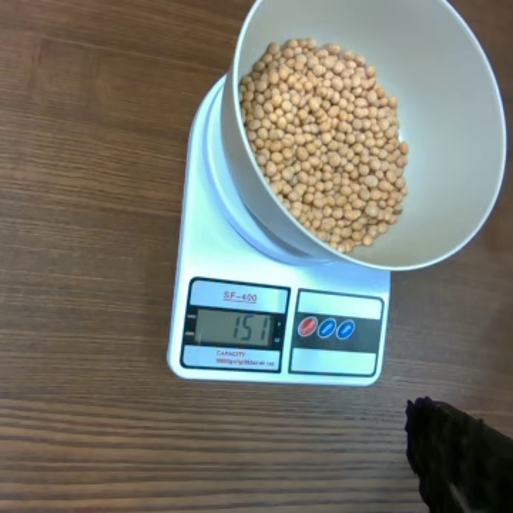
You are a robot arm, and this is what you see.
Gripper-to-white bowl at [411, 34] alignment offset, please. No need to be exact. Right 124 millimeters / up 71 millimeters.
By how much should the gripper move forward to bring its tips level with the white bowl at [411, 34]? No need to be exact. About 237 millimeters.
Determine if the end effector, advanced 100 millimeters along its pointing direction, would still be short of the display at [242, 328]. Yes.
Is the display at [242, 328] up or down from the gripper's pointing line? Down.
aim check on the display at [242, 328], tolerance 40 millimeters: No.
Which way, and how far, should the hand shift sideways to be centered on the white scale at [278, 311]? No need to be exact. Right 46 millimeters.
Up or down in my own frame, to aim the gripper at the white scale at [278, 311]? Down.
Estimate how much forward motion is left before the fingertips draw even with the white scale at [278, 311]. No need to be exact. About 180 millimeters.
